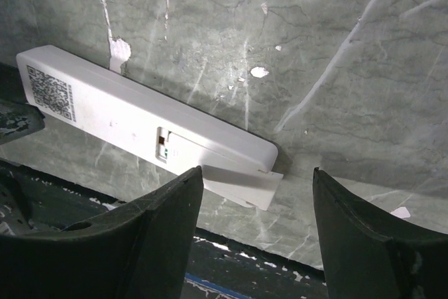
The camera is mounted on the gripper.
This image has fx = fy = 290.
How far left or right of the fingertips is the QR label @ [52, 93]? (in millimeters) 113 to the left
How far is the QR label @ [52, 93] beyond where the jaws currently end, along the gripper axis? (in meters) 0.038
